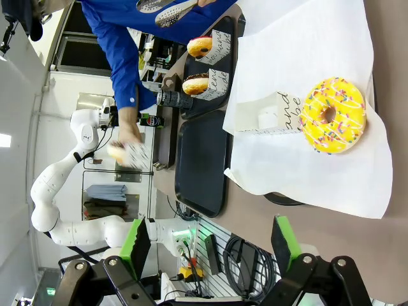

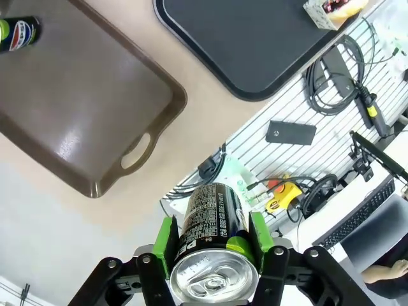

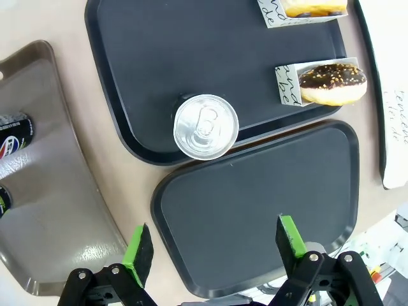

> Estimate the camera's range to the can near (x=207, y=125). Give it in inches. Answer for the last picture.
The depth is 6.9 inches.
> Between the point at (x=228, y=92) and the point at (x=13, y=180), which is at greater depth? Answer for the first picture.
My answer is the point at (x=13, y=180).
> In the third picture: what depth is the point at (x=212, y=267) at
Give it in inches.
Estimated at 14.1 inches.
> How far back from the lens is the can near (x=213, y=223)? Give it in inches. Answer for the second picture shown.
The can near (x=213, y=223) sits about 5.6 inches away.
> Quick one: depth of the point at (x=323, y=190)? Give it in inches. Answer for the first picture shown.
10.7 inches, roughly.
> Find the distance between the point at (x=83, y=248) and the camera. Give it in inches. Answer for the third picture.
Maybe 12.5 inches.
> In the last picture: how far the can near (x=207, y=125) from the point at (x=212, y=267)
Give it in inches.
Close to 11.0 inches.
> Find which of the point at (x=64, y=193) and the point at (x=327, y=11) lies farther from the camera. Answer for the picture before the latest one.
That's the point at (x=64, y=193).
